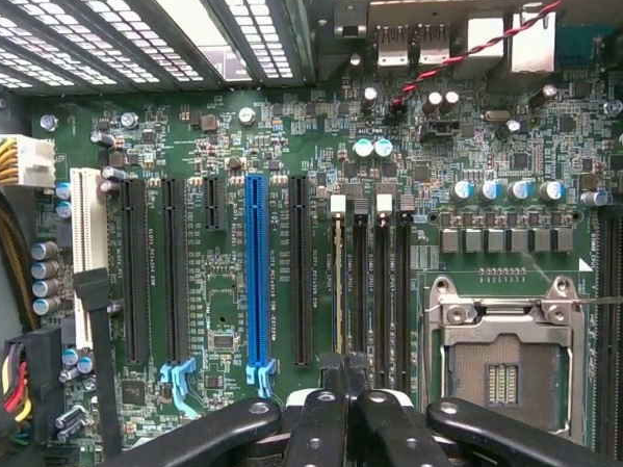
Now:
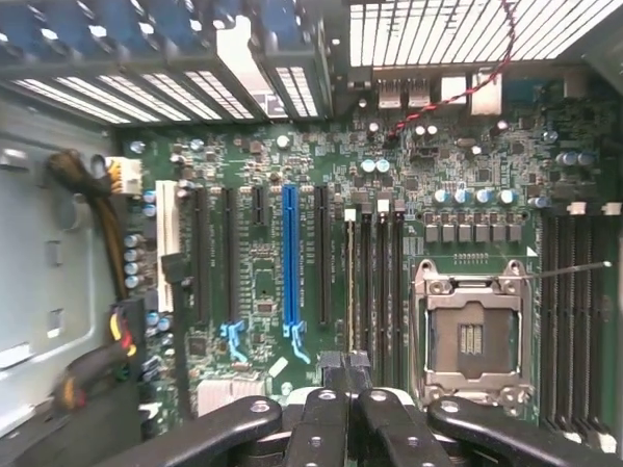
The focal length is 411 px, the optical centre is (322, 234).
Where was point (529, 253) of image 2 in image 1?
[582, 267]
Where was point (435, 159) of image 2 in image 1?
[454, 139]
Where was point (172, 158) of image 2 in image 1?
[93, 137]
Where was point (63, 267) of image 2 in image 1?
out of view
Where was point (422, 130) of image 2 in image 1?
[438, 98]
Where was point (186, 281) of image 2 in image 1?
[114, 306]
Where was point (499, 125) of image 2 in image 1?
[545, 91]
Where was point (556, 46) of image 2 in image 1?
out of view
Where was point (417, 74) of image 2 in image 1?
[433, 13]
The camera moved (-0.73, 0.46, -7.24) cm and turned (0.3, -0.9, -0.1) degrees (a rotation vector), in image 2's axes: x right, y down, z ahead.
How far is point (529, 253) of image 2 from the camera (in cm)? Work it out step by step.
In image 1: (582, 267)
Lens distortion: small
With the camera's turn undone = (582, 267) rotated by (-0.3, 0.9, 0.1) degrees = (591, 270)
Disparity in x = 591 − 529 = 62 px
Pixels from centre = 591 − 322 = 269 px
Depth = (focal length × move right − pixels from centre × move ahead) / disparity = (411 × (-0.73) − 269 × (-7.24)) / 62 = (-300.03 − (-1947.56)) / 62 = 1647.53 / 62 = 26.6 cm
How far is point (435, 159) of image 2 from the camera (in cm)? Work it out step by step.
In image 1: (454, 139)
Lens distortion: small
With the camera's turn undone = (454, 139) rotated by (-0.3, 0.9, 0.1) degrees = (461, 141)
Disparity in x = 461 − 435 = 26 px
Pixels from centre = 461 − 322 = 139 px
Depth = (focal length × move right − pixels from centre × move ahead) / disparity = (411 × (-0.73) − 139 × (-7.24)) / 26 = (-300.03 − (-1006.36)) / 26 = 706.33 / 26 = 27.2 cm
